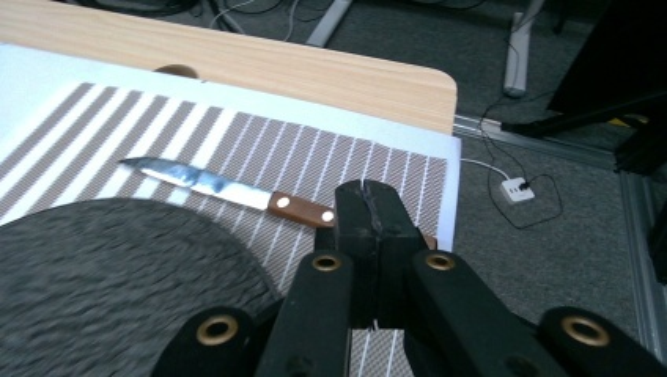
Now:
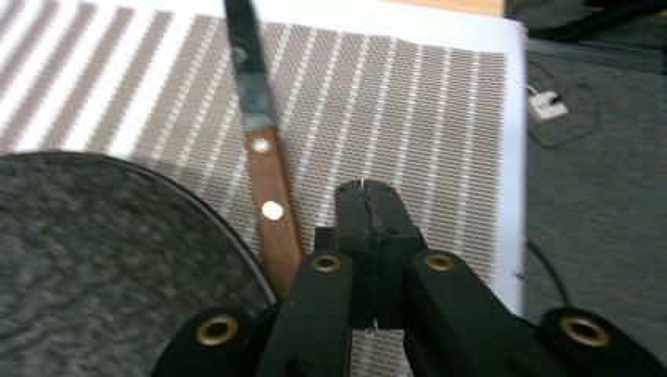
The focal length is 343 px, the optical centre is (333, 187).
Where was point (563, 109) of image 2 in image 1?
[531, 194]
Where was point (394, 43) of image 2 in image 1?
[373, 145]
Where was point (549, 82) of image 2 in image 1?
[519, 170]
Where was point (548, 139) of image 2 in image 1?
[518, 219]
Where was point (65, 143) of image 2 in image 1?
[135, 192]
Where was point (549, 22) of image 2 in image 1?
[519, 119]
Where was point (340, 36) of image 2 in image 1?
[336, 137]
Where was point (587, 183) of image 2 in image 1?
[553, 263]
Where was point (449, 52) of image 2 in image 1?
[409, 155]
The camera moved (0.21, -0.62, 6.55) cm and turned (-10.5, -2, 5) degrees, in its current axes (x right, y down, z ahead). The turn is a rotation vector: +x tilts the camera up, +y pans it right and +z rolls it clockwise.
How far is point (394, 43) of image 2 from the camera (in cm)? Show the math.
Match in image 1: (373, 145)
Lens distortion: small
Corrected for the turn = (373, 145) rotated by (10.5, 2, -5) degrees = (380, 75)
Disparity in y = 75 − 43 = 32 px
Pixels from centre = 75 − 187 = -112 px
Depth = (focal length × move down − pixels from centre × move ahead) / disparity = (343 × (-0.62) − (-112) × 6.55) / 32 = (-212.66 − (-733.6)) / 32 = 520.94 / 32 = 16.3 cm
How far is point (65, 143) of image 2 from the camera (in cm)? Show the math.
Match in image 1: (135, 192)
Lens distortion: small
Corrected for the turn = (135, 192) rotated by (10.5, 2, -5) degrees = (147, 146)
Disparity in x = 147 − 65 = 82 px
Pixels from centre = 147 − 333 = -186 px
Depth = (focal length × move right − pixels from centre × move ahead) / disparity = (343 × 0.21 − (-186) × 6.55) / 82 = (72.03 − (-1218.3)) / 82 = 1290.33 / 82 = 15.7 cm
